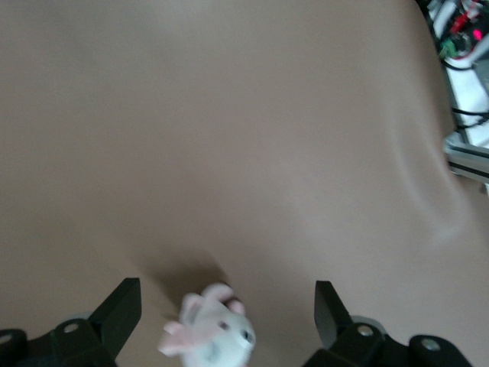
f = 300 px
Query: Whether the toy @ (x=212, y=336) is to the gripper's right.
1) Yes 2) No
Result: 2
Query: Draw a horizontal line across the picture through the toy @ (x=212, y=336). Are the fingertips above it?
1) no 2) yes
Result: 2
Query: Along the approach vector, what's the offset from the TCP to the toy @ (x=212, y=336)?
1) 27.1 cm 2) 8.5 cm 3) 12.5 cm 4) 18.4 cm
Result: 1
